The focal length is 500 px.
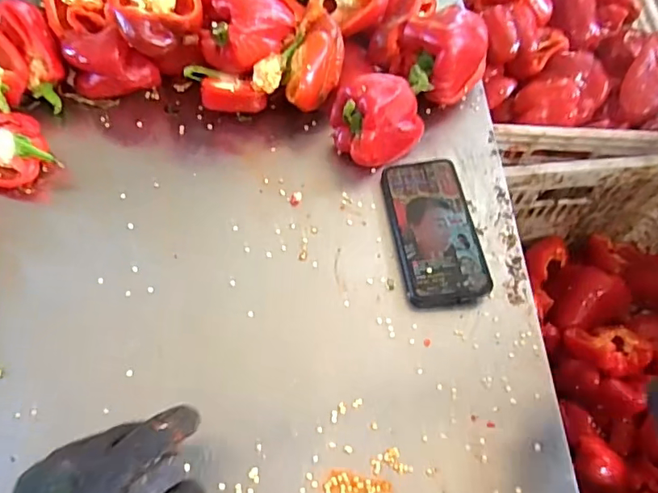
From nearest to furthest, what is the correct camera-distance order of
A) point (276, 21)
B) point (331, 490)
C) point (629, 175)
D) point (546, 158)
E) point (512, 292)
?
point (331, 490), point (512, 292), point (276, 21), point (629, 175), point (546, 158)

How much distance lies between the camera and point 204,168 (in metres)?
0.553

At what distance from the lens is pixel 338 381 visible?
0.430 meters

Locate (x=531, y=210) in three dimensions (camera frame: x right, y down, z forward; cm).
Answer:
(29.7, -4.9, 77.4)

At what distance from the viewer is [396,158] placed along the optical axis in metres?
0.557

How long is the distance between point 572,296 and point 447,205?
37.5 cm

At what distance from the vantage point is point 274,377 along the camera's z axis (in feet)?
1.407

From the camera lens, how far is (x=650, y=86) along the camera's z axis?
0.760 meters

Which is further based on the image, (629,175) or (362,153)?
(629,175)

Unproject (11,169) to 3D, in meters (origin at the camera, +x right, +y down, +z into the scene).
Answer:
(-0.330, -0.078, 0.505)

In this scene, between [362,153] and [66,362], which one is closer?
[66,362]

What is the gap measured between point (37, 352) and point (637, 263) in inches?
31.70

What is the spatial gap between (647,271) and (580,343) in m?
0.164

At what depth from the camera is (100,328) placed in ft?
1.460

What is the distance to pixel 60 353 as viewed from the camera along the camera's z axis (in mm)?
431

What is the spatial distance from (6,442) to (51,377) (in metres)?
0.062

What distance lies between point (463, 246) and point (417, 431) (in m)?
0.184

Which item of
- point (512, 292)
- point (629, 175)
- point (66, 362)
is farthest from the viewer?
point (629, 175)

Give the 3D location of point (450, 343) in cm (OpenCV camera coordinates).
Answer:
(10.9, 9.0, 45.8)

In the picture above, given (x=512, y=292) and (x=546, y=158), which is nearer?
(x=512, y=292)

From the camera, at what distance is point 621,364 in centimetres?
67.6

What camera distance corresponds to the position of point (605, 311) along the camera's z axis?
0.768m

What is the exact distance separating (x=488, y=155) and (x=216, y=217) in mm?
305
